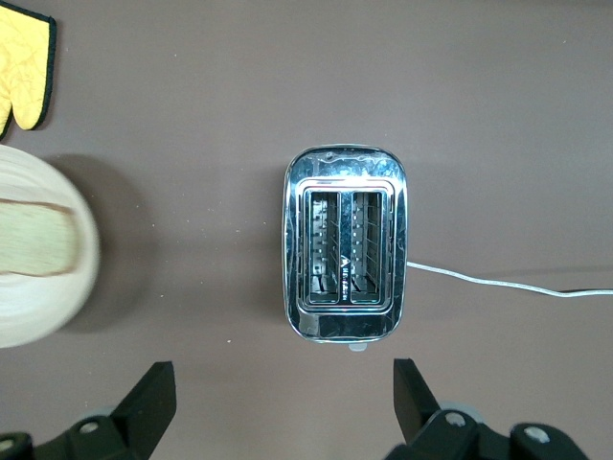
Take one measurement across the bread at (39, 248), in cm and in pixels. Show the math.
True size ≈ 12.3 cm
Edges: (39, 202), (39, 276)
Size in the image = 276 - 202 = 74 px
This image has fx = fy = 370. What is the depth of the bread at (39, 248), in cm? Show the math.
Distance = focal length · true size / size in the image = 370 · 12.3 / 74 = 61.5 cm
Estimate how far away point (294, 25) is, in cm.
60.6
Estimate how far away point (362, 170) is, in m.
0.450
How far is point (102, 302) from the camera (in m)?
0.641
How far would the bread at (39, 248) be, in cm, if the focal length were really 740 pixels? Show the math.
Distance = focal length · true size / size in the image = 740 · 12.3 / 74 = 123.0 cm
